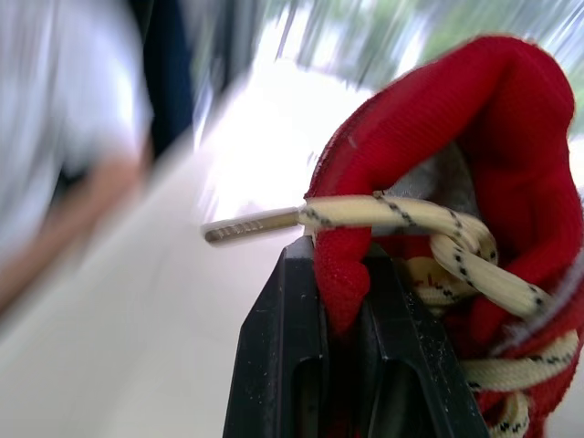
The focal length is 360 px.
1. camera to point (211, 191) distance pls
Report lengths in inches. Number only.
14
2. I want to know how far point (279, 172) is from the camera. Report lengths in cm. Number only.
39
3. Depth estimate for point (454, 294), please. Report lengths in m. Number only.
0.07
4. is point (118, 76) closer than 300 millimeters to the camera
no
